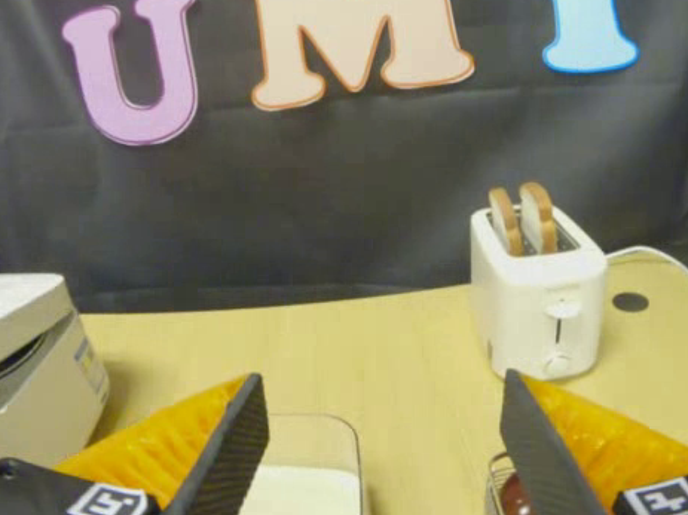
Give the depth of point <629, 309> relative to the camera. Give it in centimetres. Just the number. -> 58
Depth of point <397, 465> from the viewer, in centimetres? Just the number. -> 42
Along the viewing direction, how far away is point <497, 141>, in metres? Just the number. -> 0.73
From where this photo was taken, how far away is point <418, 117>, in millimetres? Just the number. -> 724
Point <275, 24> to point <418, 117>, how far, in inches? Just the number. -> 11
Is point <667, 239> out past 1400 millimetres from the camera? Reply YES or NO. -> NO
